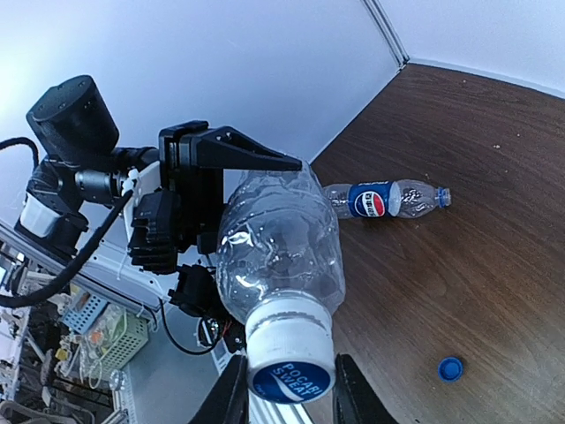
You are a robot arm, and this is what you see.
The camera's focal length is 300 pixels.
- the white cap at (x=289, y=329) offset from gripper (L/R): left: 0.1 centimeters
- L/R of the blue cap at (x=450, y=370) w.r.t. gripper: right
- the blue-labelled bottle at (x=403, y=198) horizontal side vs hand: right
- Hand cam up/down from the gripper axis for the blue cap at (x=450, y=370): down
